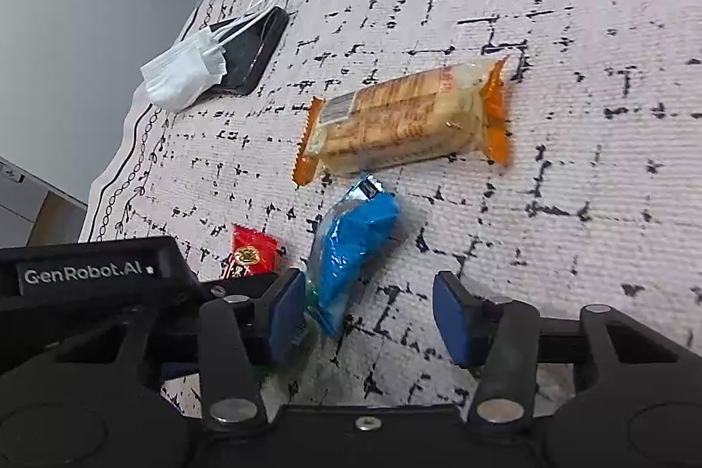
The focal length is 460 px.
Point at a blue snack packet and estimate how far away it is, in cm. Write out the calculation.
Location: (356, 226)
Edge pixels: (315, 237), (363, 262)
Span in pixels = √((363 − 315)² + (262 − 237)²) = 54 px
True span ≈ 2.2 cm
Depth = focal length × true span / span in pixels = 460 × 2.2 / 54 = 18.7 cm
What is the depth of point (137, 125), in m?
0.438
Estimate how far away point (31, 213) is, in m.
1.985
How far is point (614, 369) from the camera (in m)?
0.061
